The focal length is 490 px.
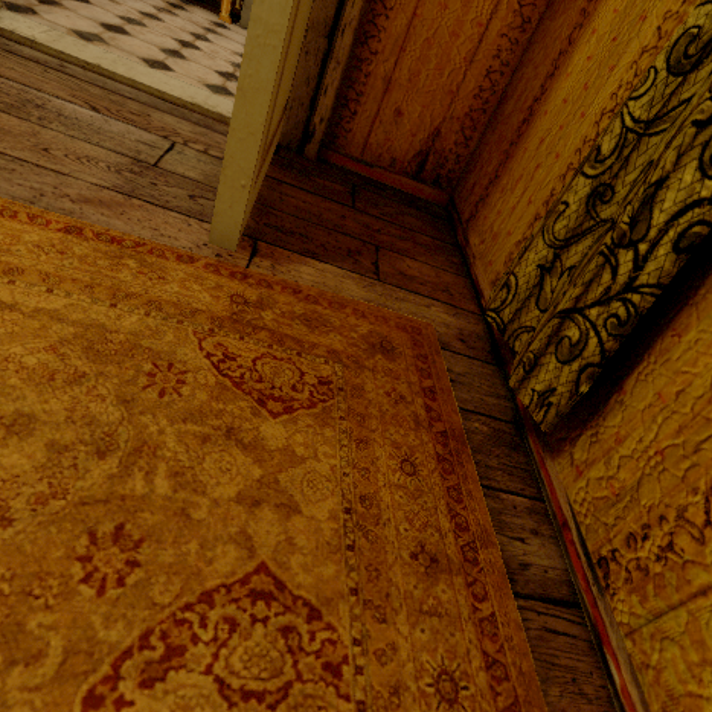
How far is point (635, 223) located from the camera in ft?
2.83

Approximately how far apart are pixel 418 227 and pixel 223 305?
1.10 m

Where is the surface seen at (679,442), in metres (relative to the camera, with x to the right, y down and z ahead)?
(0.53, 0.14, 0.79)

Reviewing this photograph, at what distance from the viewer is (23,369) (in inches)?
31.8

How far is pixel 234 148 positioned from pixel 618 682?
1275 mm

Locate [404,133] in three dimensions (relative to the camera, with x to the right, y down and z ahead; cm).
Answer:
(20, -93, 211)

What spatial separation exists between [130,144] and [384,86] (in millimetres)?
1005

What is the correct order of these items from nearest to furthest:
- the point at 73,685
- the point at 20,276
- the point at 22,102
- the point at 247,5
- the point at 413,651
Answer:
the point at 73,685 → the point at 413,651 → the point at 20,276 → the point at 22,102 → the point at 247,5

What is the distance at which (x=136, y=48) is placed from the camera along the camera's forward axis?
7.76 ft

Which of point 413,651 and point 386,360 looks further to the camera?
point 386,360

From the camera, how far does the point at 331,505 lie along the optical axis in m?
0.82

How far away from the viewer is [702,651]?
653 millimetres

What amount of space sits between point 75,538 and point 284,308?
701 millimetres

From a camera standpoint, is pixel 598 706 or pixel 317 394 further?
pixel 317 394

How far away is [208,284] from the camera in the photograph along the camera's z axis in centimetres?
117

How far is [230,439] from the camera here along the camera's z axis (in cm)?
85

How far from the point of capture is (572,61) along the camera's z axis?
5.04ft

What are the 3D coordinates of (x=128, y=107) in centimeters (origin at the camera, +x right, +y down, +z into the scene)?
(-82, -89, 182)

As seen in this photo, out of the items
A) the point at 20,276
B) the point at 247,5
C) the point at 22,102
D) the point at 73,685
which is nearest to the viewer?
the point at 73,685

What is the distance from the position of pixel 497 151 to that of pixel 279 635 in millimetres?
1818

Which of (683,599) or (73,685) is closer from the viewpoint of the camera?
(73,685)

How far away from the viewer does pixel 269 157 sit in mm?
1686

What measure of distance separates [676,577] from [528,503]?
326 millimetres
